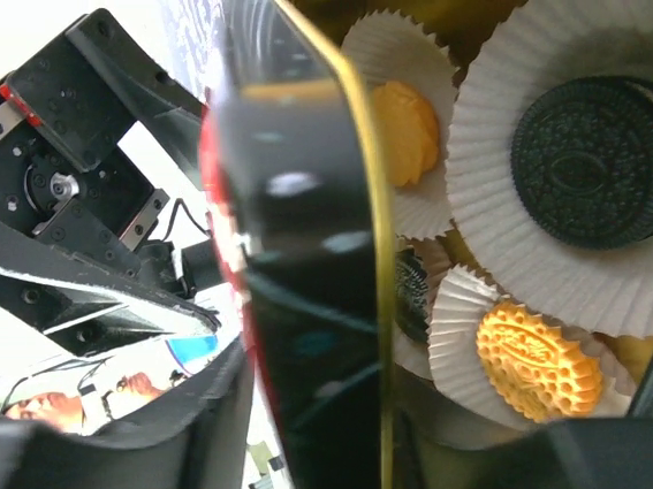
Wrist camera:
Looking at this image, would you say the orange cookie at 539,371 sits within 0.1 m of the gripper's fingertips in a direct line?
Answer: Yes.
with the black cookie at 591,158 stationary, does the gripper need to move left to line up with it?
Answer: No.
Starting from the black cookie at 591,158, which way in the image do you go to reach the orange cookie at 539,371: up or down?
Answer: Down.
